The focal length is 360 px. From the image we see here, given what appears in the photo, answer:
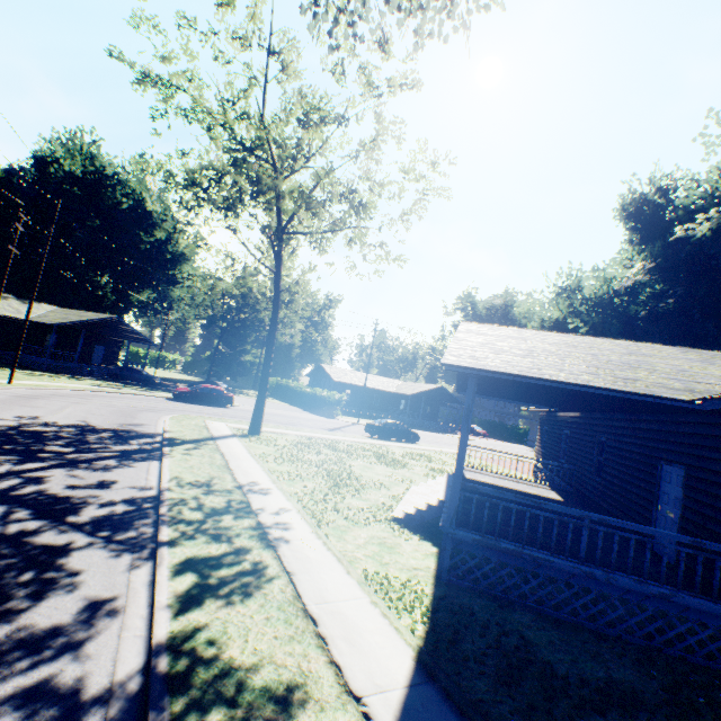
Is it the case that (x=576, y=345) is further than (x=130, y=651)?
Yes

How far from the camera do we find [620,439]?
39.1ft

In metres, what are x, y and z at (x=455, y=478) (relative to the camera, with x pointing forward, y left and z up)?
(7.73, -2.04, -2.52)

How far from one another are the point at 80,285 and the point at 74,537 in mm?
54351

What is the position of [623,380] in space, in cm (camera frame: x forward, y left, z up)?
(719, -525, -39)

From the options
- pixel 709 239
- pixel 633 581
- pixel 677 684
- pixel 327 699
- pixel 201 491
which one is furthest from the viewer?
pixel 709 239

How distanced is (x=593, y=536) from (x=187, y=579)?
9.55m

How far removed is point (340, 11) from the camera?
13188mm

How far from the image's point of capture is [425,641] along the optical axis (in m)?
5.52

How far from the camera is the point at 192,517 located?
26.5ft

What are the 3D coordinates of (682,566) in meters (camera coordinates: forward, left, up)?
(6.53, -5.82, -3.72)

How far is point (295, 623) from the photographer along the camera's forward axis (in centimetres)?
522

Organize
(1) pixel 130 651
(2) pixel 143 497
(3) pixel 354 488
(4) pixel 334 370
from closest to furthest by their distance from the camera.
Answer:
(1) pixel 130 651 → (2) pixel 143 497 → (3) pixel 354 488 → (4) pixel 334 370

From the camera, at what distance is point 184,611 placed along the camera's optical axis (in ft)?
16.5

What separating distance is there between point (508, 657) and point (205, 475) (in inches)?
360

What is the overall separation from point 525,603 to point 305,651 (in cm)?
474

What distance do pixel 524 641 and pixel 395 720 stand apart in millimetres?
3170

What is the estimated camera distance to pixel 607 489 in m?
12.3

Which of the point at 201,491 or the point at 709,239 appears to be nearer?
the point at 201,491

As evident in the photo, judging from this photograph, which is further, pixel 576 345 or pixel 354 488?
pixel 354 488

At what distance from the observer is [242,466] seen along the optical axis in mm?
13086

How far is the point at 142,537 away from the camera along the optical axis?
277 inches

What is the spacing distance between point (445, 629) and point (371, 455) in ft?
49.6
